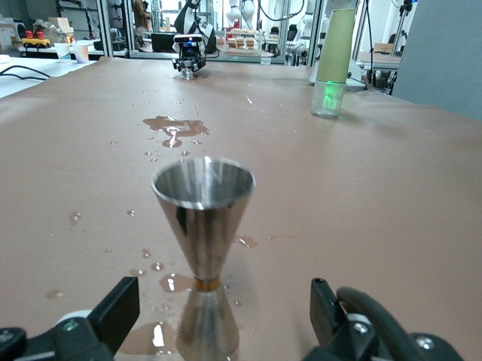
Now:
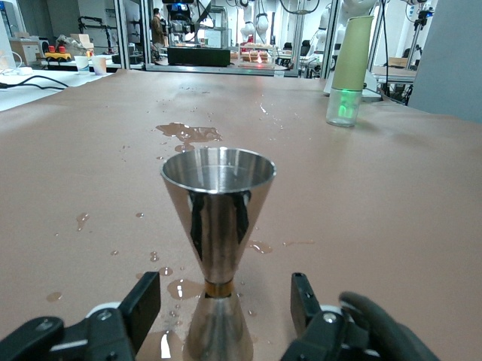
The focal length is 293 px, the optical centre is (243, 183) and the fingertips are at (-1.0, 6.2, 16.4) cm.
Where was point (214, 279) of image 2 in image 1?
[202, 276]
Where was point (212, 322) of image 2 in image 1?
[201, 314]
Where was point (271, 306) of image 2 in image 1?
[255, 296]
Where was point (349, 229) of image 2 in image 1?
[330, 222]
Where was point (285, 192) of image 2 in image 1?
[270, 186]
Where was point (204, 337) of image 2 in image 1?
[194, 327]
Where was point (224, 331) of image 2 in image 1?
[212, 321]
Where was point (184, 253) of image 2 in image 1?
[174, 249]
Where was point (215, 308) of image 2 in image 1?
[204, 302]
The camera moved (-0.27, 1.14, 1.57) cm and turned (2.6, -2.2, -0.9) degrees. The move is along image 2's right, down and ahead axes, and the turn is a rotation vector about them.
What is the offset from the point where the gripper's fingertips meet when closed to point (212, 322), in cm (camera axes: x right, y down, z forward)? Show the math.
Same point in image 1: (201, 314)
Lens distortion: small
Without the rotation = (201, 314) rotated by (-2.6, 2.2, 0.9) degrees = (209, 329)
Shift in y = 329 - 322 = 7 px, too small to triangulate
Depth ≈ 15.5 cm
Right of the camera = (x - centre x) · depth / focal length = (212 - 243) · 15.5 / 293 = -1.6 cm
Down from the camera = (y - centre y) · depth / focal length = (322 - 183) · 15.5 / 293 = 7.4 cm
Offset = (right, down, depth) - fingertips = (-1.6, 7.4, 15.5) - (-1.0, 6.2, 16.4) = (-0.6, 1.2, -0.9) cm
Between the fingers? maybe
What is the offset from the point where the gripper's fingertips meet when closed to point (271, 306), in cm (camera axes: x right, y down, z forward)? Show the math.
Same point in image 1: (255, 296)
Lens distortion: small
Without the rotation = (255, 296) rotated by (-2.6, 2.2, 0.9) degrees = (265, 312)
Shift in x = 265 - 271 = -6 px, too small to triangulate
Depth ≈ 20.4 cm
Right of the camera = (x - centre x) · depth / focal length = (271 - 243) · 20.4 / 293 = 1.9 cm
Down from the camera = (y - centre y) · depth / focal length = (306 - 183) · 20.4 / 293 = 8.6 cm
Offset = (right, down, depth) - fingertips = (1.9, 8.6, 20.4) - (-1.0, 6.2, 16.4) = (2.9, 2.4, 4.0) cm
Between the fingers? no
